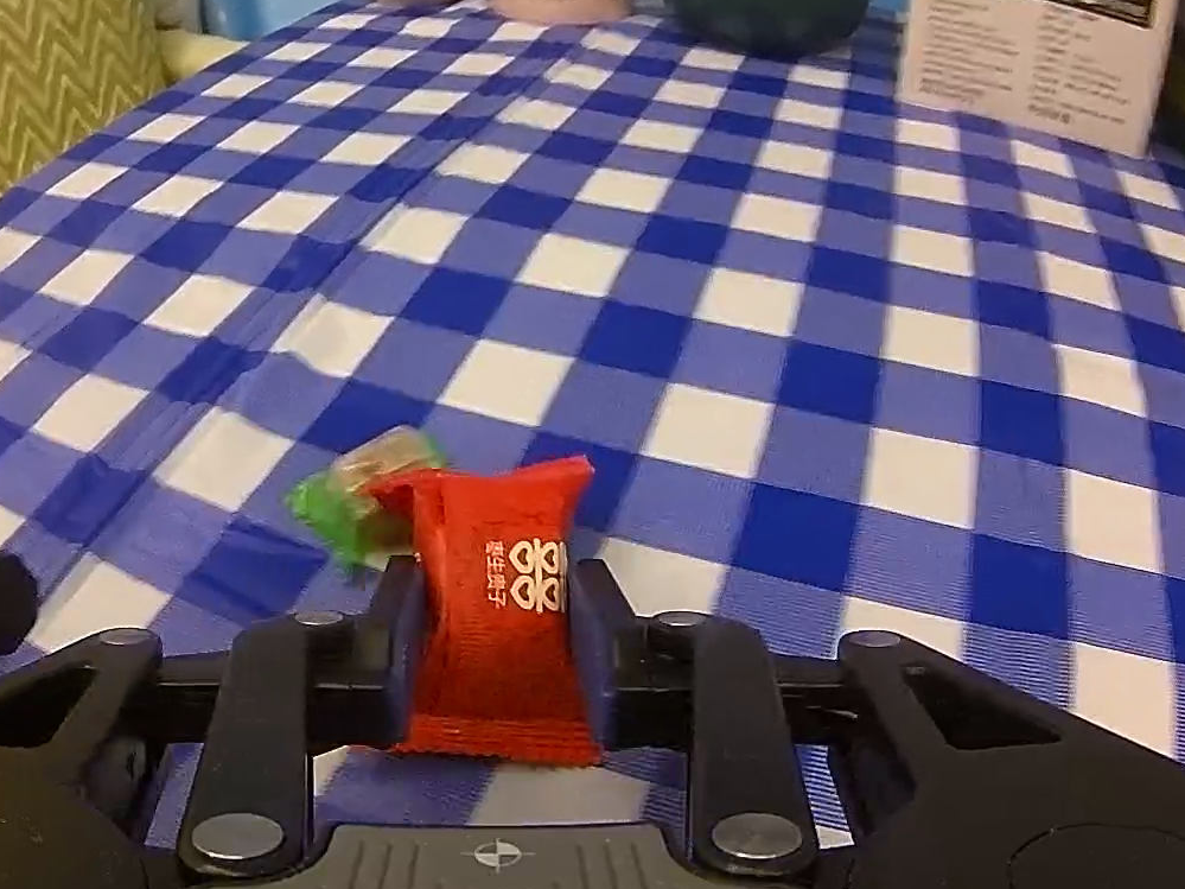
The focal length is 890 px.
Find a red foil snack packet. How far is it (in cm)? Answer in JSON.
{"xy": [505, 616], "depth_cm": 13.6}
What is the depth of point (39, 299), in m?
0.28
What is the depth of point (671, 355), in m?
0.24
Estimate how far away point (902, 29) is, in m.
0.46
